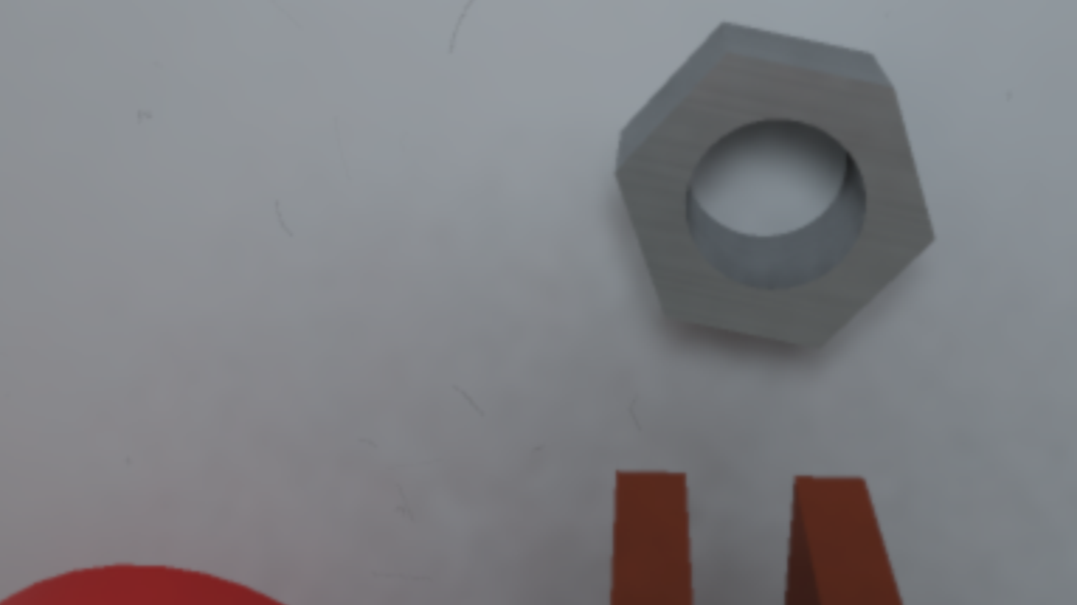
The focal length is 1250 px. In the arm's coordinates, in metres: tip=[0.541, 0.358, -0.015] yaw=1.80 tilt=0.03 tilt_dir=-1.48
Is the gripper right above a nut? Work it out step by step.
Nut: at (797, 263)
Going straight down, the gripper lands at: (714, 297)
Gap right in the picture ~ 0.012 m
Gap up in the picture ~ 0.002 m
Picture right, in the arm's axes = (cos(yaw), sin(yaw)) = (cos(1.80), sin(1.80)) = (-0.227, 0.974)
Picture up, in the arm's axes = (-sin(yaw), cos(yaw)) = (-0.974, -0.227)
Move = gap right * picture right + gap up * picture up = 0.012 * (-0.227, 0.974) + 0.002 * (-0.974, -0.227) = (-0.005, 0.011) m
New position = tip + move = (0.541, 0.358) + (-0.005, 0.011) = (0.536, 0.369) m
Length of the move = sqrt((-0.005)**2 + 0.011**2) = 0.012 m
Lined up (within 0.02 m)? 0.012 < 0.02, so yes
